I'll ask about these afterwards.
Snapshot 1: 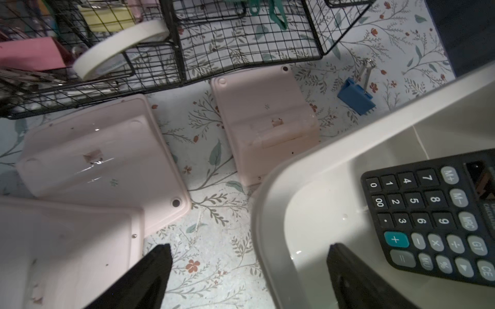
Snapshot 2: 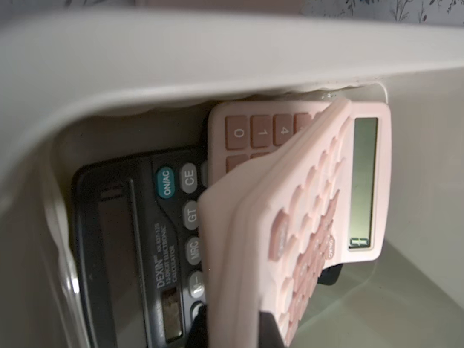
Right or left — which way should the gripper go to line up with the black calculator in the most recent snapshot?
left

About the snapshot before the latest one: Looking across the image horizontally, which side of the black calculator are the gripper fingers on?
left

